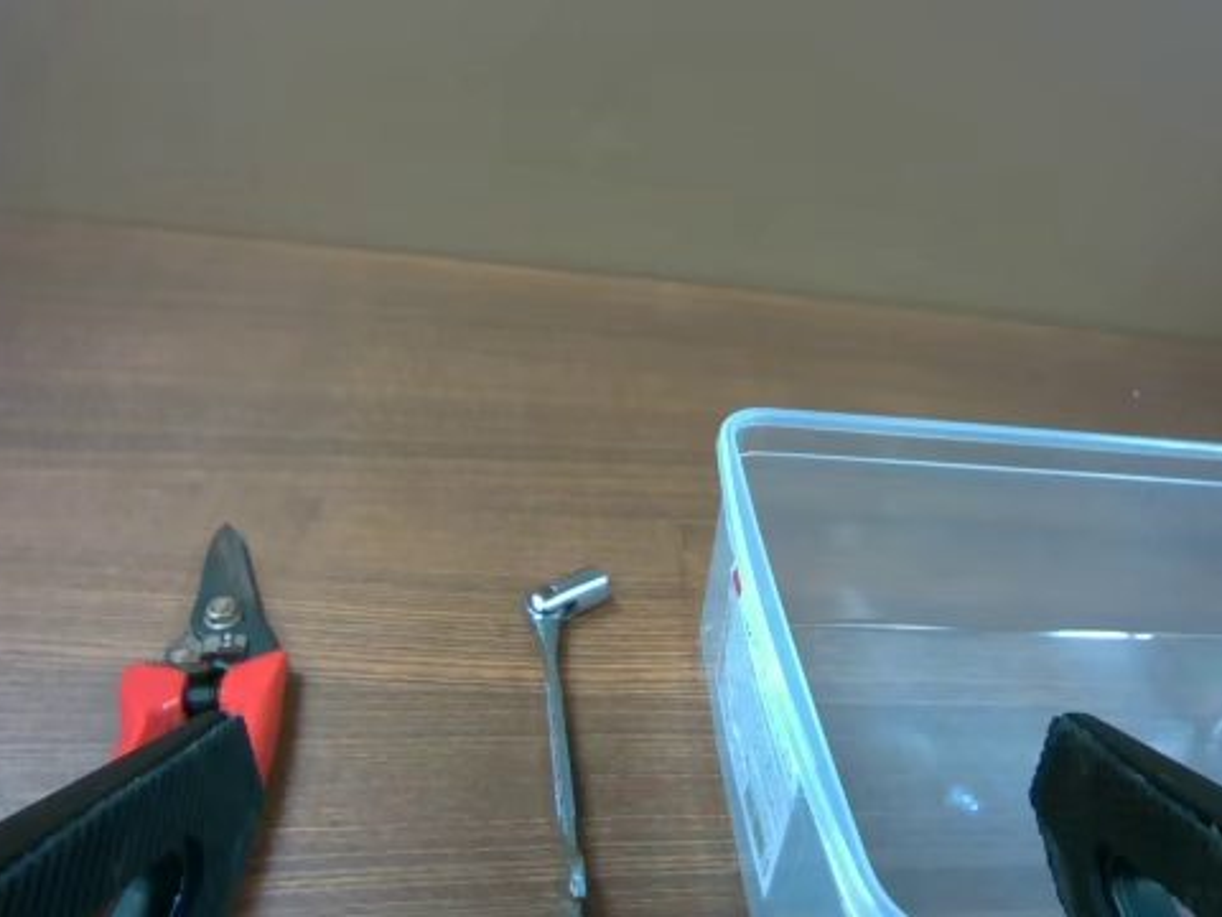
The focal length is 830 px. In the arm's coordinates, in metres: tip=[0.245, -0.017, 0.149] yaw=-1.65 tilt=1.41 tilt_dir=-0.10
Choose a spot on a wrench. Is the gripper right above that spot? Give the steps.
Wrench: pixel (581, 589)
Going straight down, the gripper lands: below the picture
Error right in the picture ≈ -0.006 m
Error up in the picture ≈ 0.180 m
Picture right, in the arm's axes = (cos(yaw), sin(yaw)) = (cos(-1.65), sin(-1.65)) = (-0.079, -0.997)
Picture up, in the arm's axes = (-sin(yaw), cos(yaw)) = (0.997, -0.079)
Move = error right × picture right + error up × picture up = -0.006 × (-0.079, -0.997) + 0.180 × (0.997, -0.079) = (0.180, -0.008) m
New position = tip + move = (0.245, -0.017) + (0.180, -0.008) = (0.425, -0.025) m
Distance to move = √(0.180² + (-0.008)²) = 0.180 m
Lined up (within 0.02 m)? 0.180 ≥ 0.02, so no
